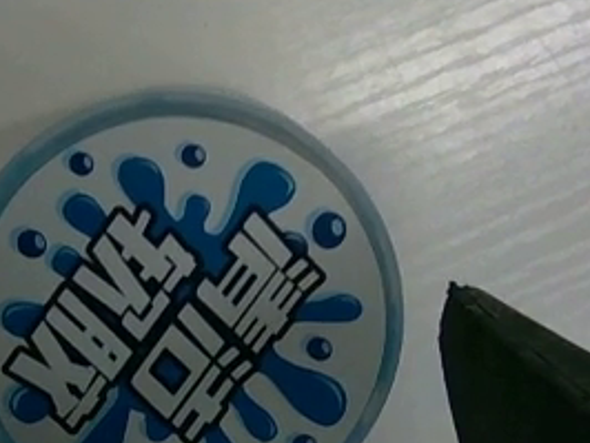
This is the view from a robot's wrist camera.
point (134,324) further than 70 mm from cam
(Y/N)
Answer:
Y
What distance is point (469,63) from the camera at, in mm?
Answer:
185
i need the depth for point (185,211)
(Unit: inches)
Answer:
4.7
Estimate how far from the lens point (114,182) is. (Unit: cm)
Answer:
11.8
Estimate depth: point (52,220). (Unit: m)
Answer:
0.117
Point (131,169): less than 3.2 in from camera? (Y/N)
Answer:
N
